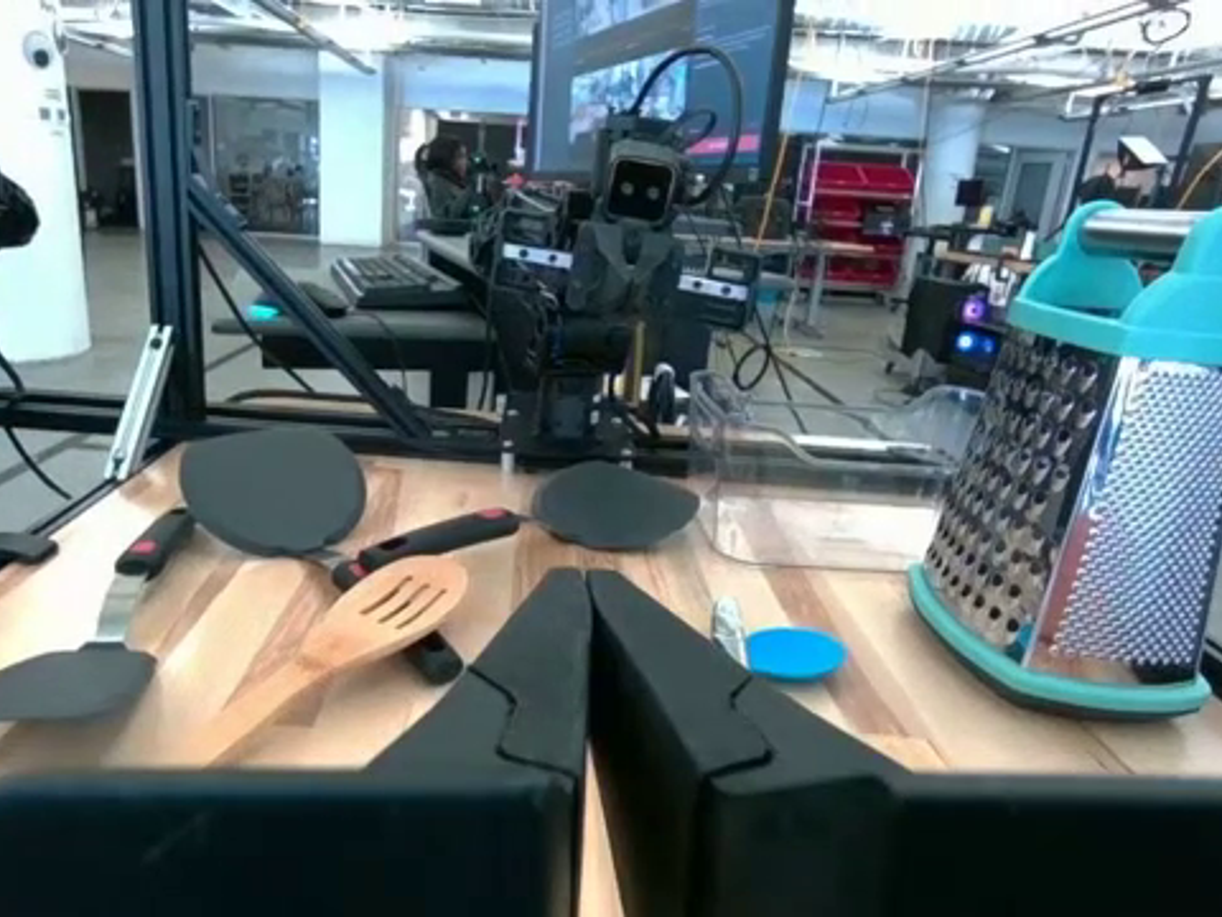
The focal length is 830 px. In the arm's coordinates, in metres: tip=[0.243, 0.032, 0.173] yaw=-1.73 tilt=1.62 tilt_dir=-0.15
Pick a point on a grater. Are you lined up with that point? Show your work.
Grater: at (1062, 576)
Spot straight below the gripper: below the picture
Error right in the picture ≈ 0.277 m
Error up in the picture ≈ 0.283 m
Picture right, in the arm's axes = (cos(yaw), sin(yaw)) = (cos(-1.73), sin(-1.73)) = (-0.159, -0.987)
Picture up, in the arm's axes = (-sin(yaw), cos(yaw)) = (0.987, -0.159)
Move = error right * picture right + error up * picture up = 0.277 * (-0.159, -0.987) + 0.283 * (0.987, -0.159) = (0.235, -0.318) m
Target = tip + move = (0.243, 0.032) + (0.235, -0.318) = (0.478, -0.286) m
Distance to move = sqrt(0.235^2 + (-0.318)^2) = 0.395 m
Lined up (within 0.02 m)? 0.395 >= 0.02, so no
